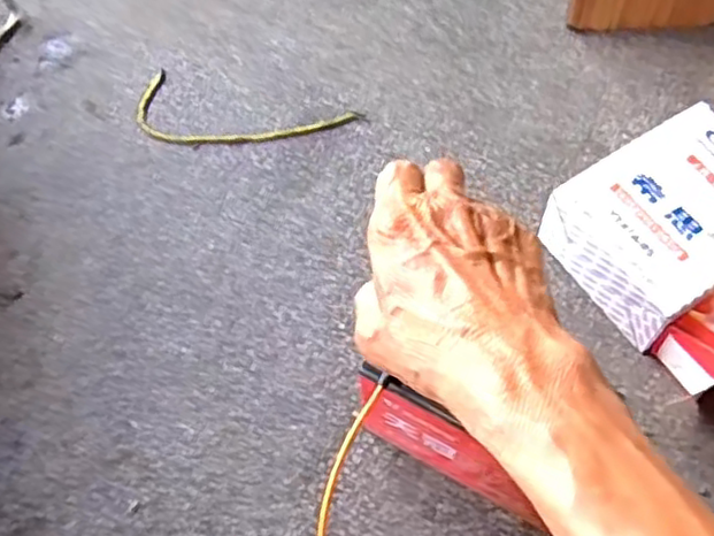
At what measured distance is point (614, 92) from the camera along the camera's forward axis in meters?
0.866

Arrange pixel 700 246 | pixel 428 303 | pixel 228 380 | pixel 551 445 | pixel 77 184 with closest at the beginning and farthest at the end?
pixel 551 445 < pixel 428 303 < pixel 700 246 < pixel 228 380 < pixel 77 184

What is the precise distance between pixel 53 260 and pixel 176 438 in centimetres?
24.8

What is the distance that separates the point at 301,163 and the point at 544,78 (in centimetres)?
30.3

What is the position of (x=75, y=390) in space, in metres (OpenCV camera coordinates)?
(-0.277, 0.121, 0.747)

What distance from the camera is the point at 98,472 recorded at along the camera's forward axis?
710mm

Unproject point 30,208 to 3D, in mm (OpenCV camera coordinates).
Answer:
(-362, -66, 840)

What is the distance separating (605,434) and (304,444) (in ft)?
1.595

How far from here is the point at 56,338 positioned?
0.769m

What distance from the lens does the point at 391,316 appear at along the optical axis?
0.303 m

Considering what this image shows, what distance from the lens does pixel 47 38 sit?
95.8 centimetres

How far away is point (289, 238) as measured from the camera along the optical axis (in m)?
0.799

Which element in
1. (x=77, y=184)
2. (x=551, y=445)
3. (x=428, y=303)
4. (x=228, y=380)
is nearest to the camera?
(x=551, y=445)

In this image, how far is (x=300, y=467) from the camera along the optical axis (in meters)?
0.688

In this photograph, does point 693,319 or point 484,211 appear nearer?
point 484,211

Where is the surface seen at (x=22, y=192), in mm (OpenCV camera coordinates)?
(-375, -84, 849)

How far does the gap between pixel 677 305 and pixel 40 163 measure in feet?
2.292

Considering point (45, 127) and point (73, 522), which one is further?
point (45, 127)

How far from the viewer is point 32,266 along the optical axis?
80.8 cm

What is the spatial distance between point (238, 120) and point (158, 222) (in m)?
0.156

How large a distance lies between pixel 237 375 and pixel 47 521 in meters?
0.212

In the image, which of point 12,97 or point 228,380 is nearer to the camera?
point 228,380

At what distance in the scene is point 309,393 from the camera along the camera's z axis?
723 mm
